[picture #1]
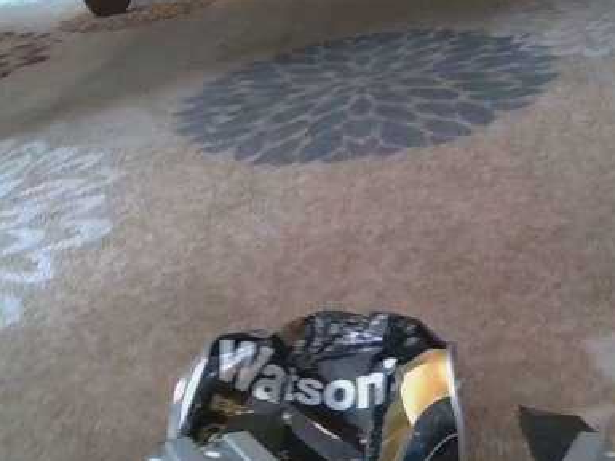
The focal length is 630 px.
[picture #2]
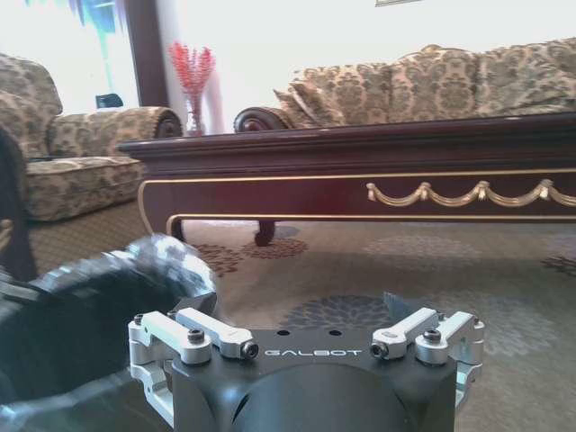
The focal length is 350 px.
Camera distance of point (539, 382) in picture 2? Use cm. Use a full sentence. Judging by eye, point (539, 382) in picture 2 is 67.5 centimeters from the camera.
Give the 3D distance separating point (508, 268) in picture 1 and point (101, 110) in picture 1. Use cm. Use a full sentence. The Euclidean distance from point (508, 268) in picture 1 to point (101, 110) in picture 1 measures 52.3 centimeters.
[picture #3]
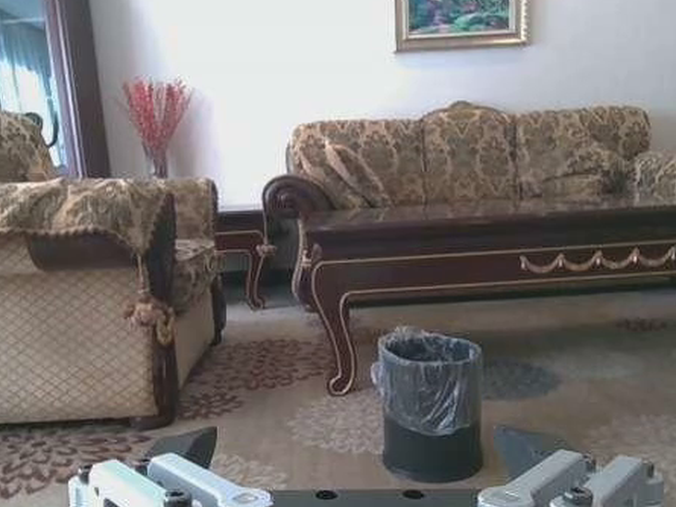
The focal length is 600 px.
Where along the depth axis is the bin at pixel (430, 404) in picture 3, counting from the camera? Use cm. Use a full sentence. The depth of the bin at pixel (430, 404) in picture 3 is 119.9 centimeters.
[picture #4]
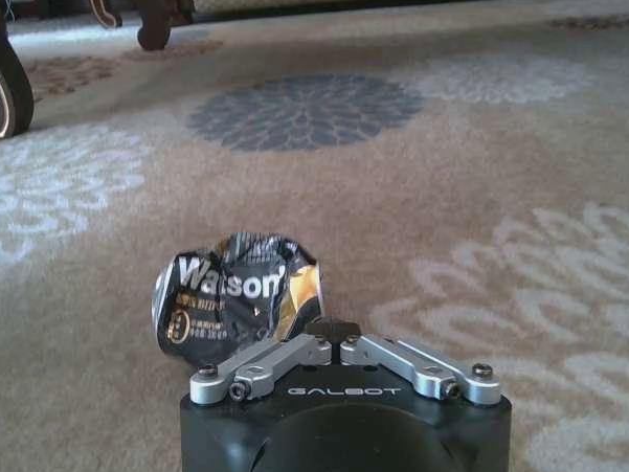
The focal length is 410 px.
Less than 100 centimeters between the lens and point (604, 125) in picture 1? Yes.
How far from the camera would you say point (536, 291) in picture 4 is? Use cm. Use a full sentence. Point (536, 291) in picture 4 lies at roughly 28.3 centimeters from the camera.
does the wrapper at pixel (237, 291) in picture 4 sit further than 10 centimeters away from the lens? Yes.
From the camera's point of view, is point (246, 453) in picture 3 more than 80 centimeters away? Yes.
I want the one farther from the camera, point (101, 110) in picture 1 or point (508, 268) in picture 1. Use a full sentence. From the camera's viewpoint, the farther of point (101, 110) in picture 1 and point (508, 268) in picture 1 is point (101, 110) in picture 1.
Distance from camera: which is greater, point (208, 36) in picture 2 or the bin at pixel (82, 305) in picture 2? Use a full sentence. In terms of distance to the camera, between point (208, 36) in picture 2 and the bin at pixel (82, 305) in picture 2 the larger belongs to point (208, 36) in picture 2.
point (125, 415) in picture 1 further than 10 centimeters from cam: Yes.
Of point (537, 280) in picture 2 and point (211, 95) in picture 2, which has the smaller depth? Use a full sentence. Checking point (537, 280) in picture 2 against point (211, 95) in picture 2, the one with less depth is point (537, 280) in picture 2.
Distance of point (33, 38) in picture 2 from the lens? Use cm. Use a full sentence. Judging by eye, point (33, 38) in picture 2 is 299.1 centimeters from the camera.
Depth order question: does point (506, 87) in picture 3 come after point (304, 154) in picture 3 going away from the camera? Yes.
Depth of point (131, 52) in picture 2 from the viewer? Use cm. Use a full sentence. In camera coordinates, point (131, 52) in picture 2 has a depth of 265.6 centimeters.
